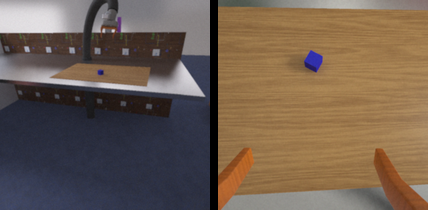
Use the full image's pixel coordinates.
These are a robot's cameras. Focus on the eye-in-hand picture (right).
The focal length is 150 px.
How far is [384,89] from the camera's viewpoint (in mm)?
331

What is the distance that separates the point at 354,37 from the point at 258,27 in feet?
0.706

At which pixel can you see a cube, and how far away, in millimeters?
(313, 61), 307 millimeters

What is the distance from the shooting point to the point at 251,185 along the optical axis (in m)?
0.291

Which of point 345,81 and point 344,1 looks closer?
point 345,81

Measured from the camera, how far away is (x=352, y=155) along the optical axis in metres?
0.305

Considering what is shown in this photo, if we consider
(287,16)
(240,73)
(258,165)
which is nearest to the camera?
(258,165)

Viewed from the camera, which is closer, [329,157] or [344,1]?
[329,157]

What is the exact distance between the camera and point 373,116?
1.050 feet

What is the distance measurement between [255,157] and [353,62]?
0.920 ft

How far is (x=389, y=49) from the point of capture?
347 millimetres

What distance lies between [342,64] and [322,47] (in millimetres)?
58

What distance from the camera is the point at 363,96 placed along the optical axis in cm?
32.7

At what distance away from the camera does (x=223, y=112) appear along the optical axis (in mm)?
312

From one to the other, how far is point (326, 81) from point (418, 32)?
0.251 metres

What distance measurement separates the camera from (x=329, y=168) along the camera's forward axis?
300 millimetres

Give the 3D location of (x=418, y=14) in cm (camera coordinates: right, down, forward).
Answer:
(23.2, -21.9, 36.5)

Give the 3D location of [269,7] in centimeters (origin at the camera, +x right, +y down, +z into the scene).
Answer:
(-12.2, -22.3, 35.4)
